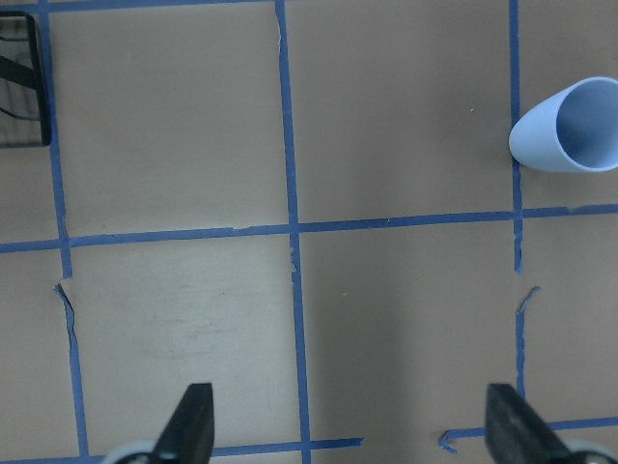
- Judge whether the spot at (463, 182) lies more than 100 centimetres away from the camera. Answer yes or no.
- No.
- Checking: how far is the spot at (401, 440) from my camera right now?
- About 49.5 centimetres.
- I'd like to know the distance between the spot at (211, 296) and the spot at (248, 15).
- About 29.4 centimetres.
